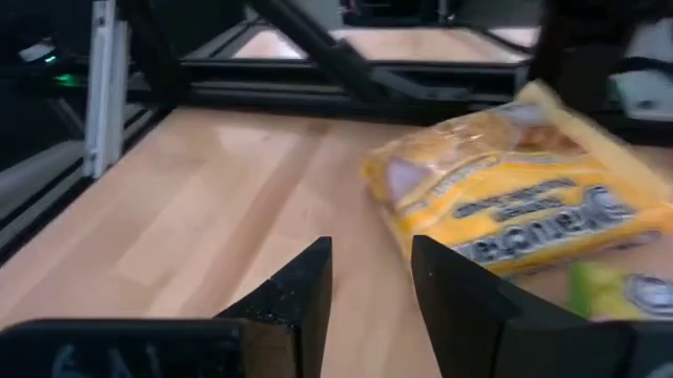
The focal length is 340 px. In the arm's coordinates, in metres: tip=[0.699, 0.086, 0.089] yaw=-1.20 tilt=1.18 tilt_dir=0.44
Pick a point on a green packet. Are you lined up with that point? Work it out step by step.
Green packet: pixel (613, 294)
Where the gripper would land, going straight down: (387, 346)
Gap right in the image: about 0.091 m
Gap up in the image: about 0.002 m
Image right, in the arm's axes = (cos(yaw), sin(yaw)) = (cos(-1.20), sin(-1.20)) = (0.362, -0.932)
Image up, in the arm's axes = (-sin(yaw), cos(yaw)) = (0.932, 0.362)
Move = gap right * image right + gap up * image up = 0.091 * (0.362, -0.932) + 0.002 * (0.932, 0.362) = (0.035, -0.084) m
Goal = tip + move = (0.699, 0.086) + (0.035, -0.084) = (0.734, 0.002) m
Length of the move = sqrt(0.035^2 + (-0.084)^2) = 0.091 m
Lined up (within 0.02 m)? 0.091 >= 0.02, so no
